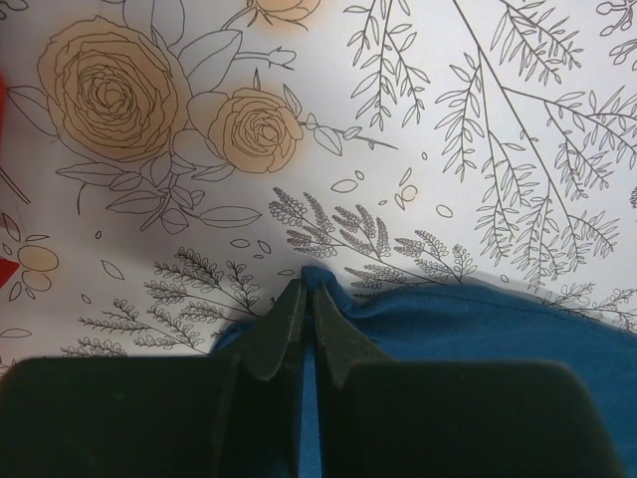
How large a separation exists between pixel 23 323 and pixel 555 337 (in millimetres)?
230

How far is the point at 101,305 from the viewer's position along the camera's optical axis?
0.15m

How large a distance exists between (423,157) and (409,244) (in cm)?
3.4

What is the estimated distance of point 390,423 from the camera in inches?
1.17

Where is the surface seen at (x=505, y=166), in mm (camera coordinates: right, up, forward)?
(68, 27, 136)

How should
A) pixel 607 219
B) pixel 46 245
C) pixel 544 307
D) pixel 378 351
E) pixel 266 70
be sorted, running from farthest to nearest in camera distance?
1. pixel 544 307
2. pixel 607 219
3. pixel 46 245
4. pixel 266 70
5. pixel 378 351

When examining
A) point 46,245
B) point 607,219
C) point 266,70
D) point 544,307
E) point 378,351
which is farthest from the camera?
point 544,307

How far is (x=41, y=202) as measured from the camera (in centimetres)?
12.4

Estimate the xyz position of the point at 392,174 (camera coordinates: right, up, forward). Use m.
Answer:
(0.028, 0.023, 0.133)

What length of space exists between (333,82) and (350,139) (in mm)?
19

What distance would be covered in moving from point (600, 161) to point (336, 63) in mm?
103

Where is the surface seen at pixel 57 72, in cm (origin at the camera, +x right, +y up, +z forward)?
(-6.9, 4.6, 10.5)

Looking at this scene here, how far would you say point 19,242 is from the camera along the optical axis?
0.13m

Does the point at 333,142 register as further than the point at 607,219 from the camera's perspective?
No

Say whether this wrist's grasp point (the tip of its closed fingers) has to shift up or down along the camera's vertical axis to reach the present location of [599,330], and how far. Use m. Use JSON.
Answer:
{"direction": "down", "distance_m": 0.024}

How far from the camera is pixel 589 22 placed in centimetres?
11.4

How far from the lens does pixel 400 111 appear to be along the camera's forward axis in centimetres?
12.2

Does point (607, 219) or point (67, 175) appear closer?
point (67, 175)

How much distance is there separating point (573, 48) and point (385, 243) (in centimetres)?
8.4

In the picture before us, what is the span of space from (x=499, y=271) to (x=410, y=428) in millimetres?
149

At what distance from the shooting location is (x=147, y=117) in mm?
114

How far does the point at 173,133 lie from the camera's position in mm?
117

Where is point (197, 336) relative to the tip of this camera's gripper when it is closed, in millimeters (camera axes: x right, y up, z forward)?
(-45, -21, 11)

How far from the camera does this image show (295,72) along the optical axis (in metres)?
0.11

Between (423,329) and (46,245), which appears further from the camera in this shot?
(423,329)

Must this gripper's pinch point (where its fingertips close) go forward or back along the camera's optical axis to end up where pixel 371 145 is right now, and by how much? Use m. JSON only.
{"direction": "back", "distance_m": 0.023}

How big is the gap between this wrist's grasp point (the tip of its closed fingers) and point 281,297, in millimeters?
29
